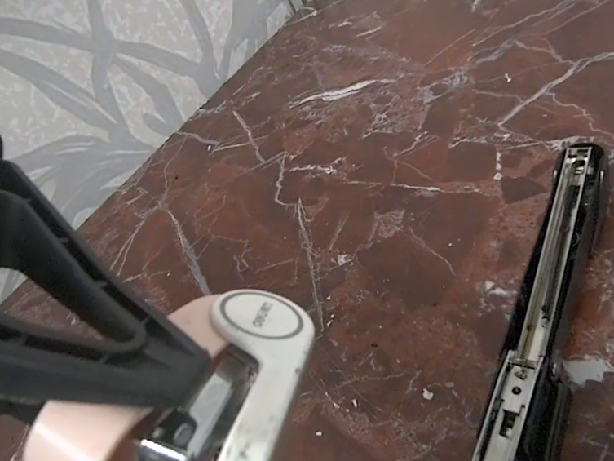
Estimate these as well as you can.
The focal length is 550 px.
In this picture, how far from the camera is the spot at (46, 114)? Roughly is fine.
0.65 metres
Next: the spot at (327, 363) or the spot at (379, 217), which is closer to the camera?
the spot at (327, 363)
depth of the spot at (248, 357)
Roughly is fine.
0.12 metres
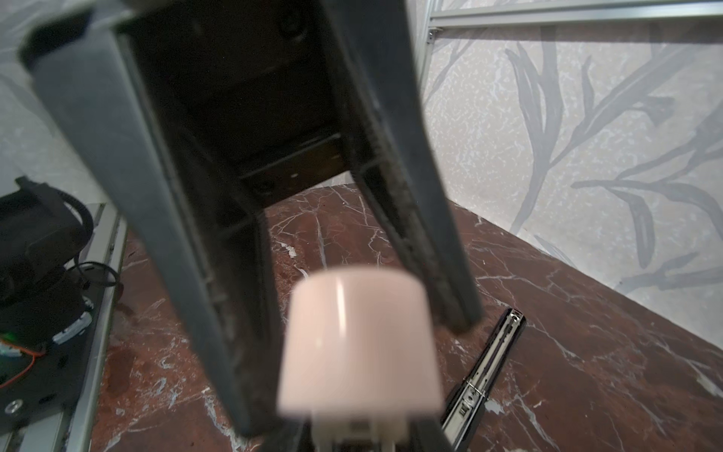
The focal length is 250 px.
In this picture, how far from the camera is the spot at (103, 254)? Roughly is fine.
0.39 metres
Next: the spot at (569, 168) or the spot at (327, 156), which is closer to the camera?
the spot at (327, 156)
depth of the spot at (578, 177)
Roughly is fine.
0.49 metres
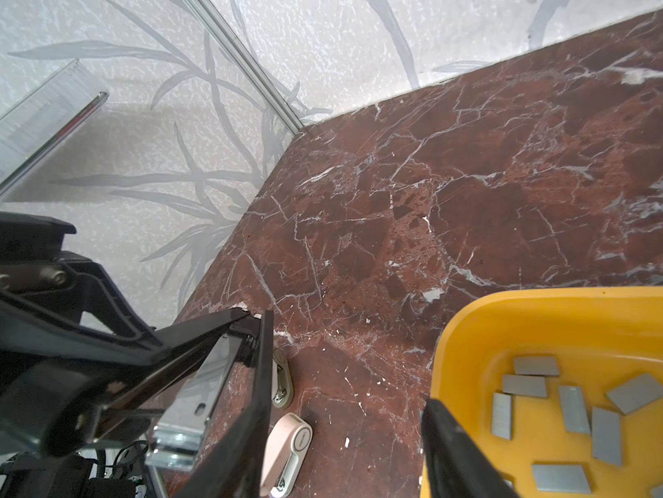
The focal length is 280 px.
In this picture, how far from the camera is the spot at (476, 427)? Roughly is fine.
0.20 metres
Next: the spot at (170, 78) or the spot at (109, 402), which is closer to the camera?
the spot at (109, 402)
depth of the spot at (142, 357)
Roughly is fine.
0.12 metres
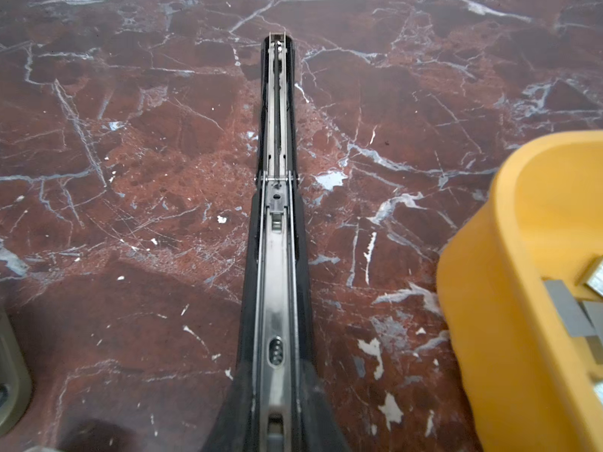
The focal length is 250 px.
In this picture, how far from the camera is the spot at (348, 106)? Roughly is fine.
0.22 metres
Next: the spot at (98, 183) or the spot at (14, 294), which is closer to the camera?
the spot at (14, 294)
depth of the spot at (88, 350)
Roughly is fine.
0.12 metres
